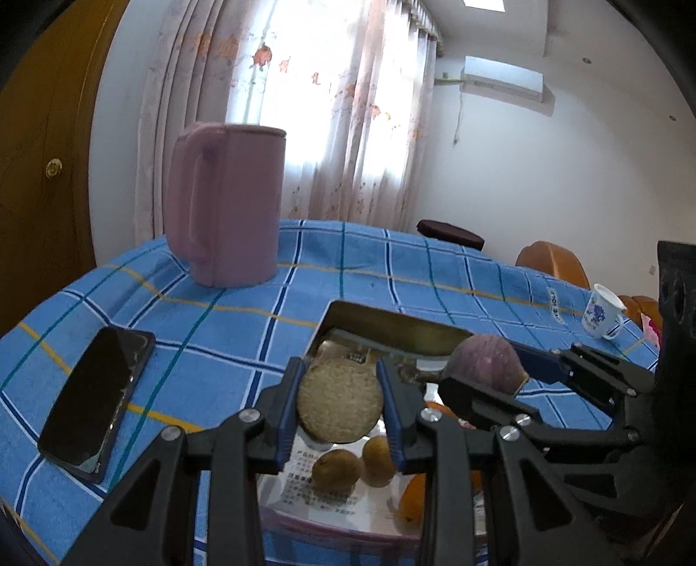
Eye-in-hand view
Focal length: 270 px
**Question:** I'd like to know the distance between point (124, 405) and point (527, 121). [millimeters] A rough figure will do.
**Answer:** 3007 millimetres.

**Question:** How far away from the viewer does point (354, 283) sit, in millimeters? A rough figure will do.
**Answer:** 400 millimetres.

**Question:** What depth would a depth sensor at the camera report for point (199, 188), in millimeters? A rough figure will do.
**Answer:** 273 millimetres.

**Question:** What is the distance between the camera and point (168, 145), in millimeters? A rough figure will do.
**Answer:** 596 millimetres.

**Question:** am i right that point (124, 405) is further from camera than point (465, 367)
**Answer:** Yes.

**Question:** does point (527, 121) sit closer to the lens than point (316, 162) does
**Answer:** No.

